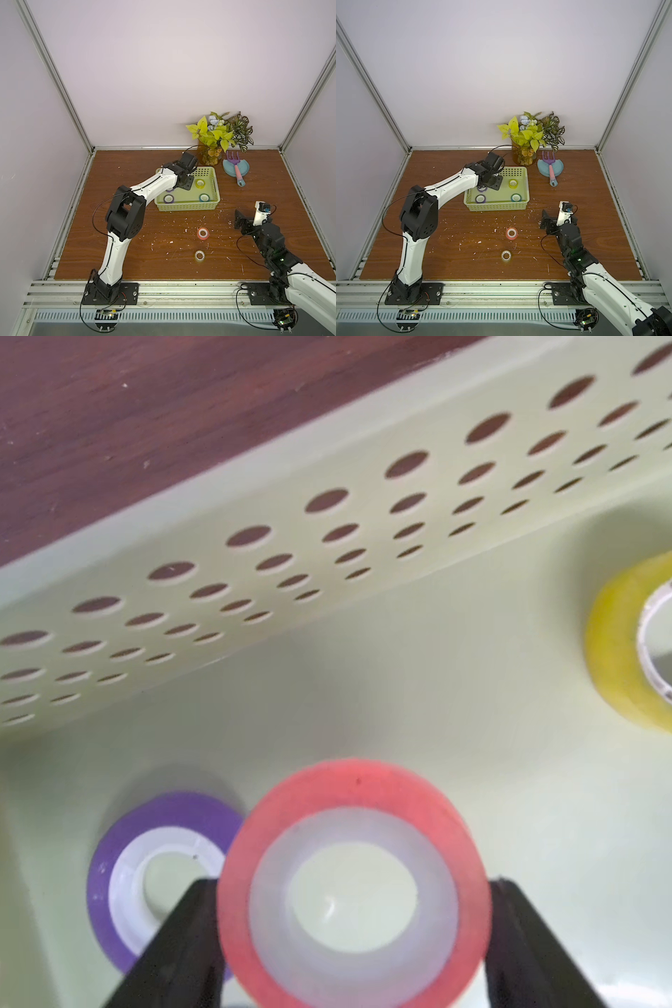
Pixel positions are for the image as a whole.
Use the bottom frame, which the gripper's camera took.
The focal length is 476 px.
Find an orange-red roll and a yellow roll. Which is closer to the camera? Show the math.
Orange-red roll: at (340, 785), depth: about 8.2 cm
Yellow roll: at (627, 667), depth: about 13.0 cm
Comparison: 8.2 < 13.0
Closer to the camera: orange-red roll
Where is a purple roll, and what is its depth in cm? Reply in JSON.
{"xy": [165, 815], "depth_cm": 14.5}
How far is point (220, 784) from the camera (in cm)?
14.9
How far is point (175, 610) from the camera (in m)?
0.106
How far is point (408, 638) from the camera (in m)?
0.149
